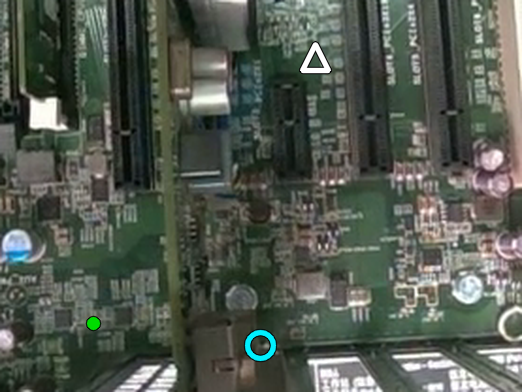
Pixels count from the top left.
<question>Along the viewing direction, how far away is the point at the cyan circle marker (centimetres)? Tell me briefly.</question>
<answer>Close to 18.8 cm.</answer>
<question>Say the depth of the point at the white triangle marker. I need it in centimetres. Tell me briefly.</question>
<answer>Close to 19.6 cm.</answer>
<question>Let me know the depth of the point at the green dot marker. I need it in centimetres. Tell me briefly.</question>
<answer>The camera is 19.3 cm from the point at the green dot marker.</answer>
